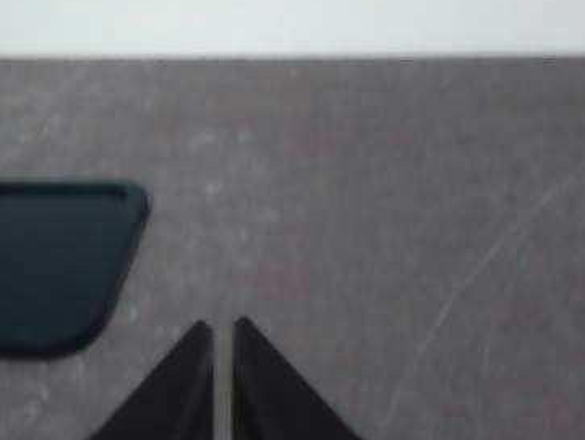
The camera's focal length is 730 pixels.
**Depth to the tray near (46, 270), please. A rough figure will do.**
15 inches

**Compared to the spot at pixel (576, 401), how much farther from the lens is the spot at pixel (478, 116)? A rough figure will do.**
10 inches

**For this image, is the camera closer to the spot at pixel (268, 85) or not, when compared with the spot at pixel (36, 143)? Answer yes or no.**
No

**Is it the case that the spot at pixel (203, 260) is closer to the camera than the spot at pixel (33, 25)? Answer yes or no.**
Yes

